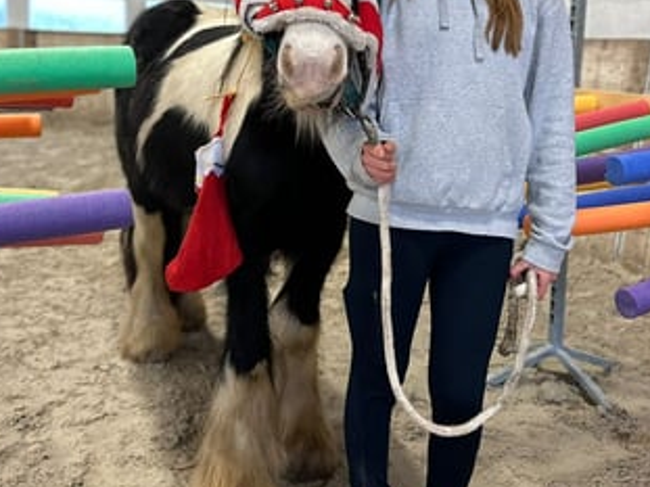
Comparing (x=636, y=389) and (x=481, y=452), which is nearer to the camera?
(x=481, y=452)

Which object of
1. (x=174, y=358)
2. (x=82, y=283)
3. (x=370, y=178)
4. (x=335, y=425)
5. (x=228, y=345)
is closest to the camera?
(x=370, y=178)

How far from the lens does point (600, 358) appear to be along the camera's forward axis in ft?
8.51

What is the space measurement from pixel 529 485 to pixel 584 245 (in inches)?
94.4

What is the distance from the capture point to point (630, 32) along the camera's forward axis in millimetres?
3840

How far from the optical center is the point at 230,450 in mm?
1744

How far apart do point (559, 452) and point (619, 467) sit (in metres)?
0.15

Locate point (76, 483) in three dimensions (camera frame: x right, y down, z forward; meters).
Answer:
(-0.57, 0.54, 1.83)

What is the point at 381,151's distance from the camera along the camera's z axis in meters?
1.24

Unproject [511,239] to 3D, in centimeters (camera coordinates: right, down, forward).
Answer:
(32, -1, 133)

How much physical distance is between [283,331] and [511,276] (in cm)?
71

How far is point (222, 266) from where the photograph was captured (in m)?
1.49

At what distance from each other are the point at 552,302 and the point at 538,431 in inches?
23.2

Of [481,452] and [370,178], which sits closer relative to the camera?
[370,178]

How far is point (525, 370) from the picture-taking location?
2513mm

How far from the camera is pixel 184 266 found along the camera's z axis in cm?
148

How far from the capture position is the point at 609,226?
1.71 m

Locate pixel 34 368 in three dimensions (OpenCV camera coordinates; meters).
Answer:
(-0.90, 0.38, 2.40)

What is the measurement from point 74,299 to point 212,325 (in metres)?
0.60

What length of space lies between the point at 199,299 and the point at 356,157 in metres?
1.58

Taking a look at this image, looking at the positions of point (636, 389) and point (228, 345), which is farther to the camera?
point (636, 389)

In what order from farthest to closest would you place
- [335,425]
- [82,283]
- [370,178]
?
[82,283] → [335,425] → [370,178]

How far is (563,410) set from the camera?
231 cm
